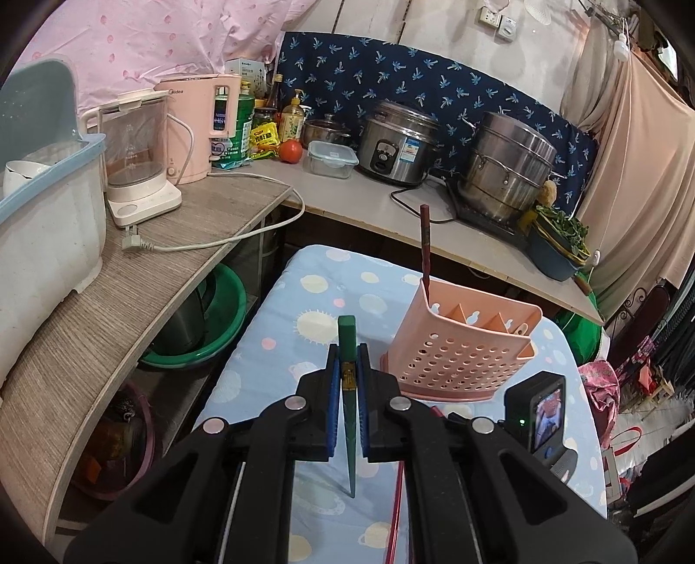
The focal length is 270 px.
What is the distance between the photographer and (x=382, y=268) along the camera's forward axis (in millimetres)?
532

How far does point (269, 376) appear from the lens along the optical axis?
0.990 ft

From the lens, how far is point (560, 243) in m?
0.589

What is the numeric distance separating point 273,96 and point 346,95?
0.304m

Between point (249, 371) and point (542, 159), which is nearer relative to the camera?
point (249, 371)

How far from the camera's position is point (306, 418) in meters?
0.074

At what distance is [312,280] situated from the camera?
0.456m

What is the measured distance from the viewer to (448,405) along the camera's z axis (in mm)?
316

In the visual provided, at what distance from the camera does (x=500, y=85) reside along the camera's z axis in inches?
27.87

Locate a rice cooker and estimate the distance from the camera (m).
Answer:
[400,142], 0.717 m

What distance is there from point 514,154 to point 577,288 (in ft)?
1.791

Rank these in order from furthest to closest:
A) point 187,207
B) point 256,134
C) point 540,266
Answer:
point 256,134
point 540,266
point 187,207

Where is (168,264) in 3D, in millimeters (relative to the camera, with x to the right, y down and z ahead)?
(-244, -22, 303)

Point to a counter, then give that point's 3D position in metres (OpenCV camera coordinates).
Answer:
[347,199], at (-0.001, -0.207, 0.653)

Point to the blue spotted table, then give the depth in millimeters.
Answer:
[305,300], 417 millimeters

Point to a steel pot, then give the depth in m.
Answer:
(508, 165), 0.615 m

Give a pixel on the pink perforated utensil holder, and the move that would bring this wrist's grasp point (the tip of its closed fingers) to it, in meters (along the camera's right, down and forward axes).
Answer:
(460,347), offset (0.118, 0.035, 0.126)

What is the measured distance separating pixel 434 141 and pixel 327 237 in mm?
483

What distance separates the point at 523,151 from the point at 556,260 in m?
0.334

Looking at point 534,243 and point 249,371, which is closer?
point 249,371

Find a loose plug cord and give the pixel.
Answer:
(193,248)

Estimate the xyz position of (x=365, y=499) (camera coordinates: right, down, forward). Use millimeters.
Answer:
(18, 229, 211)

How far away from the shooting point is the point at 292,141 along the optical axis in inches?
29.06
